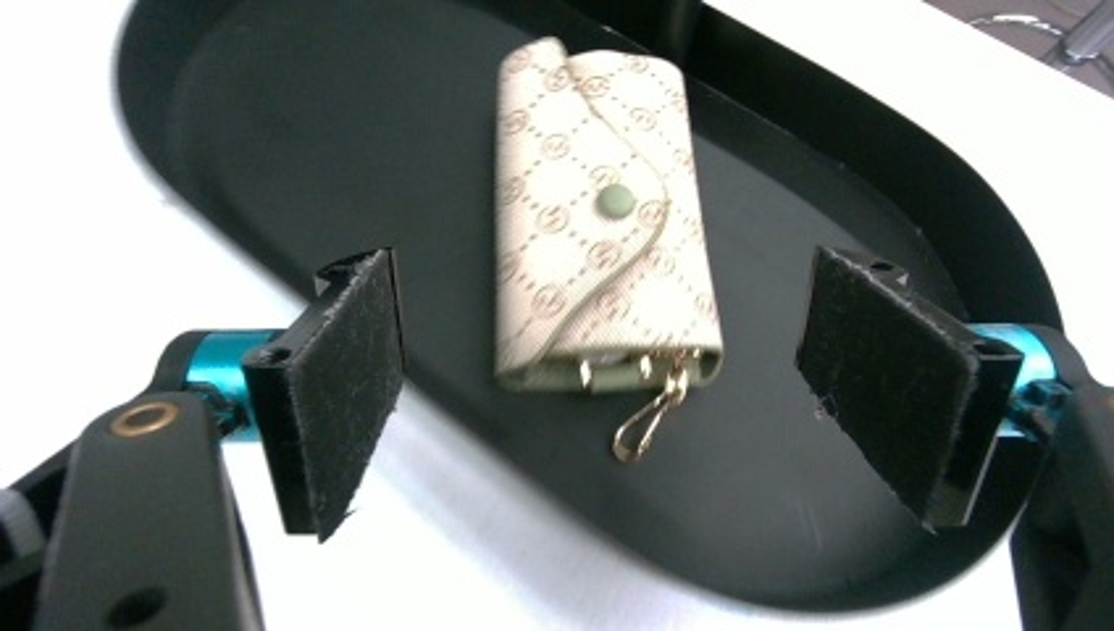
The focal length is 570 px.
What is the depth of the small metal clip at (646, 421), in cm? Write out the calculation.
Actual size ≈ 3.0 cm
Edge pixels: (619, 456), (687, 372)
Apparent size = √((687 - 619)² + (456 - 372)²) = 108 px
Depth = focal length × actual size / apparent size = 570 × 3.0 / 108 = 15.8 cm
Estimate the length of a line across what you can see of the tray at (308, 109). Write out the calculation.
Actual size ≈ 15.3 cm
Edge pixels: (453, 414), (757, 34)
Apparent size = √((757 - 453)² + (414 - 34)²) = 487 px
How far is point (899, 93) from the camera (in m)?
0.231
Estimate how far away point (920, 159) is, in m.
0.175
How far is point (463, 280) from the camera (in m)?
0.179
